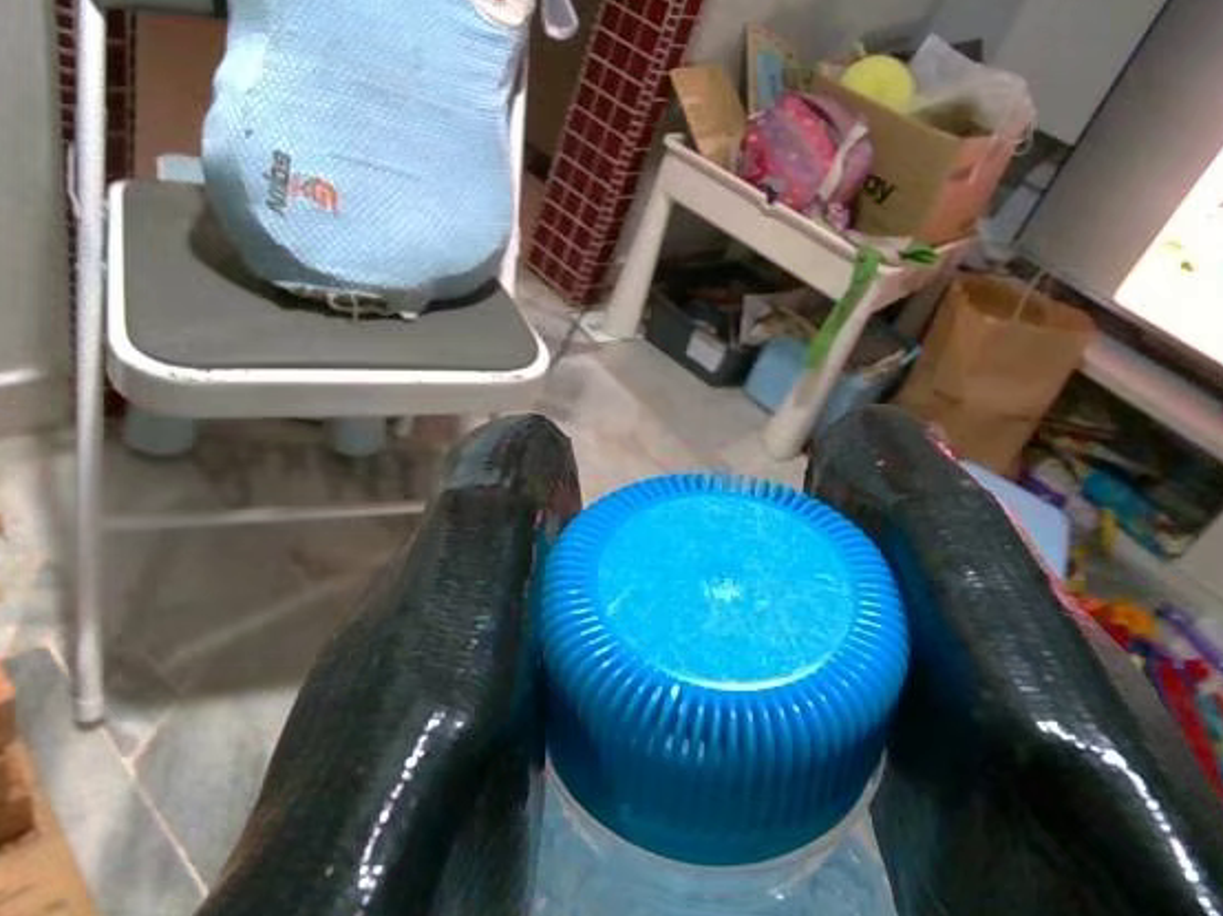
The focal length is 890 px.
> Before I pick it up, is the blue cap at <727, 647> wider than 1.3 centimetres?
yes
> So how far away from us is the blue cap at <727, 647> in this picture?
6.4 centimetres
